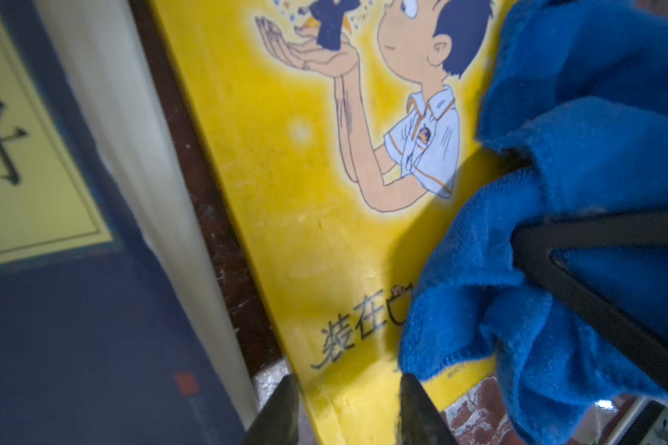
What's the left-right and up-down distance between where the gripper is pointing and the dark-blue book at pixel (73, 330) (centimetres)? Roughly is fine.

8 to the left / 3 up

